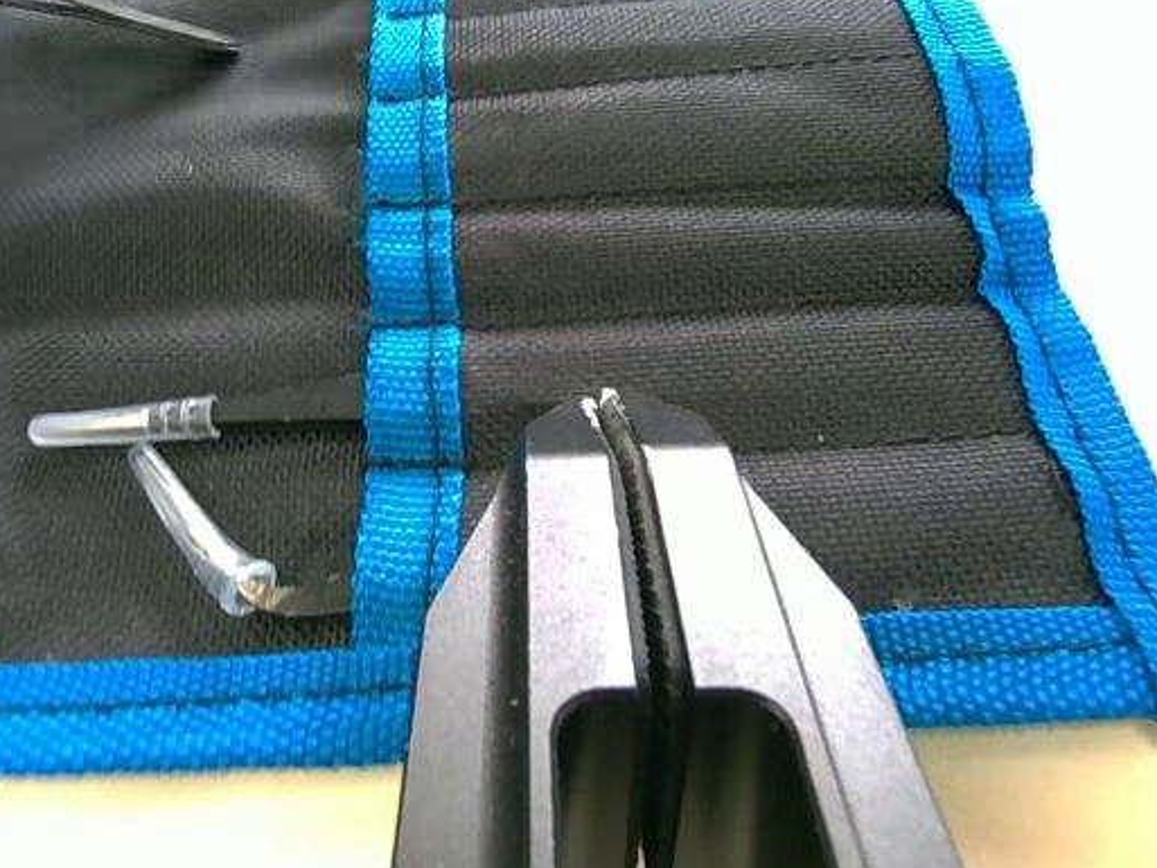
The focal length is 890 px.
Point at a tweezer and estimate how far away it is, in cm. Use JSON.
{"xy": [328, 400], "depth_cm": 10.9}
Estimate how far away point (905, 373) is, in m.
0.105
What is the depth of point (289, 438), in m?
0.109
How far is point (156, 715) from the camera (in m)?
0.089
